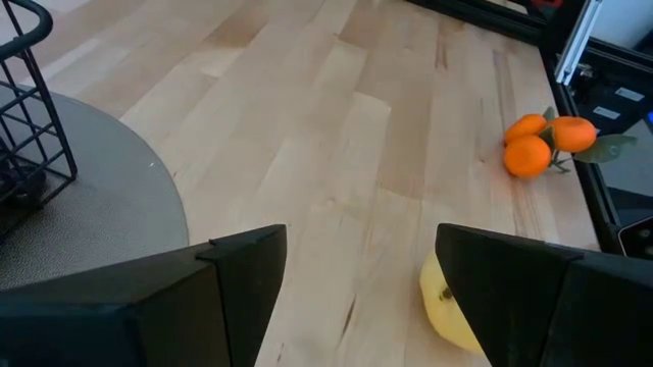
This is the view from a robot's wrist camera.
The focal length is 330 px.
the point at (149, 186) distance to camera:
0.274 metres
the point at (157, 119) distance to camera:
0.325 metres
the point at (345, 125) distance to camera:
0.384 metres
